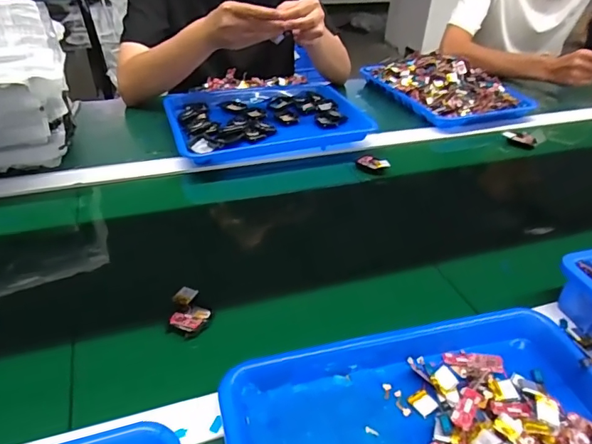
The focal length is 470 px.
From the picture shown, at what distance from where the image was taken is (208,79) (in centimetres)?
95.6

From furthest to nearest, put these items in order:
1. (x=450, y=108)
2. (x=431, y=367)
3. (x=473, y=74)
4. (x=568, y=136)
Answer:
(x=568, y=136) > (x=473, y=74) > (x=450, y=108) > (x=431, y=367)

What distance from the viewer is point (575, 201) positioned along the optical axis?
130.7cm

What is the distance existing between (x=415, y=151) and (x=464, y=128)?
11.9 centimetres

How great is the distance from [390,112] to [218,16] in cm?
42.8

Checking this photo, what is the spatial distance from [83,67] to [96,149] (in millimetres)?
1025

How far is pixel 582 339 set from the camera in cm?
47.9

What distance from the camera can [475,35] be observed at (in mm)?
1188

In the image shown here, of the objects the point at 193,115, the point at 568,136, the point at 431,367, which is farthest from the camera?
the point at 568,136

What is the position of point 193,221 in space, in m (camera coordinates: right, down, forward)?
(-0.254, -0.001, 1.166)

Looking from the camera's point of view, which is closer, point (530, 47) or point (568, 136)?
point (568, 136)

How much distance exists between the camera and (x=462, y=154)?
864 millimetres

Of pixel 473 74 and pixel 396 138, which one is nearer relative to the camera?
pixel 396 138

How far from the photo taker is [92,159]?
803mm

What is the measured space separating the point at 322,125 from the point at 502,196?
82.3 cm

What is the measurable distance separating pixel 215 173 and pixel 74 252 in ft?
0.854

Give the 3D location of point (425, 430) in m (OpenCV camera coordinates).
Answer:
(0.108, 0.172, 0.389)

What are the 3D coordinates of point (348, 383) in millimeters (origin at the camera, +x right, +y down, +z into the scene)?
(47, 145, 422)

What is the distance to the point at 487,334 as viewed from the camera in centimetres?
47.3

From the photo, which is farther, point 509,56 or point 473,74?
point 509,56

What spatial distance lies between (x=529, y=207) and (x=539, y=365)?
104.0cm

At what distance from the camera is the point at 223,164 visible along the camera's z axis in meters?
0.737

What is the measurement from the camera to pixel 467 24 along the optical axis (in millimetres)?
1148
